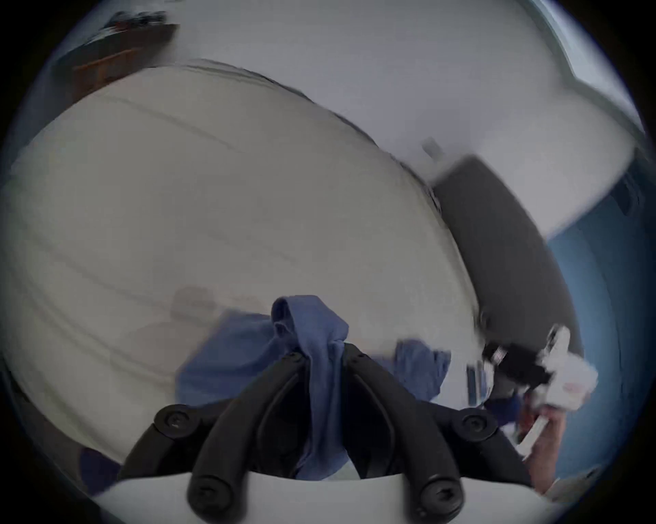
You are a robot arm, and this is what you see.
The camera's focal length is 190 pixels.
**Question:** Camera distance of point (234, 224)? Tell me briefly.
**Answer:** Roughly 28.1 cm from the viewpoint.

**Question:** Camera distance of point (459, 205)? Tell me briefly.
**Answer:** Roughly 104.5 cm from the viewpoint.

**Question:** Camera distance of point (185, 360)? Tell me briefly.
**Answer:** Roughly 16.0 cm from the viewpoint.

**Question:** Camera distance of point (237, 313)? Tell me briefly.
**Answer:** Roughly 22.6 cm from the viewpoint.

